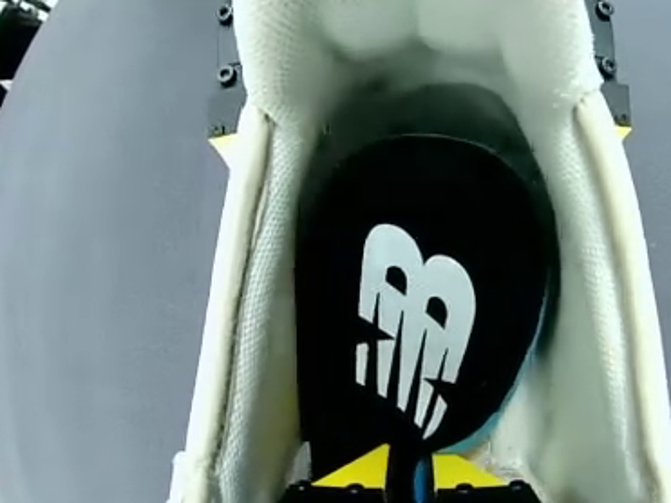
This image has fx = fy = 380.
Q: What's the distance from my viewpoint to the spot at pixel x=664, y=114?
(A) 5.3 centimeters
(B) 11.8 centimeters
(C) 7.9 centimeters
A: (B)
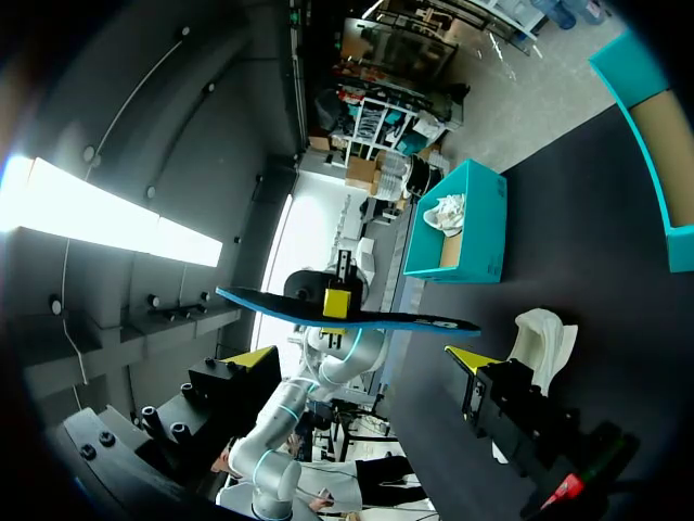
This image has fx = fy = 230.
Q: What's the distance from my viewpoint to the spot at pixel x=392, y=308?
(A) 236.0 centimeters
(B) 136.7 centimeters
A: (B)
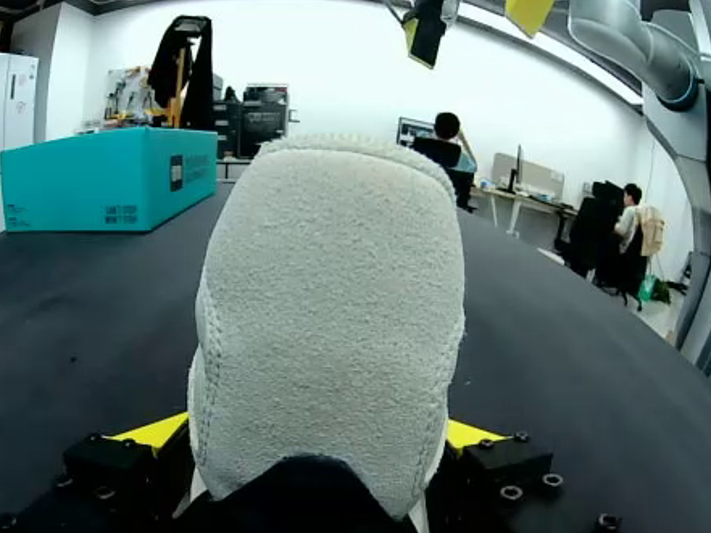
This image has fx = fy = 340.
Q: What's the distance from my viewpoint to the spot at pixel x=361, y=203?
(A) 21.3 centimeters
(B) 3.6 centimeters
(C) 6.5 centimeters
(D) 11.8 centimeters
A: (C)
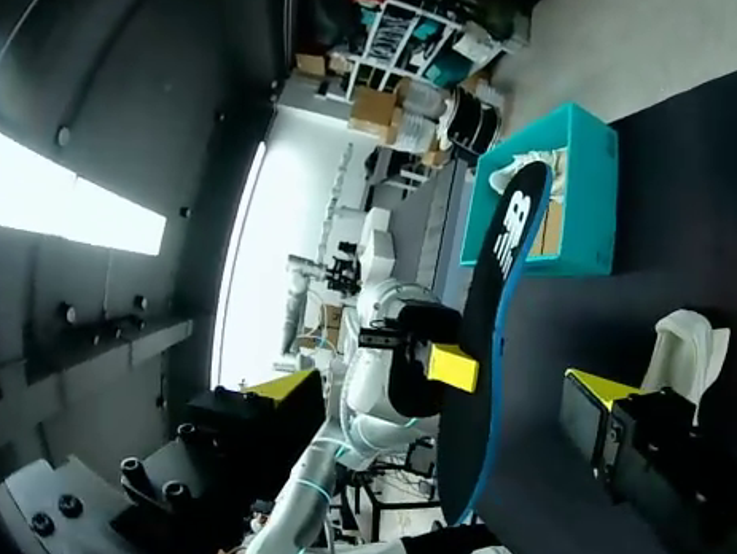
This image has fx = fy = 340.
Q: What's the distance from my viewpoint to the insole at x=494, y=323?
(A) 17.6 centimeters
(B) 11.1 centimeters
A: (A)
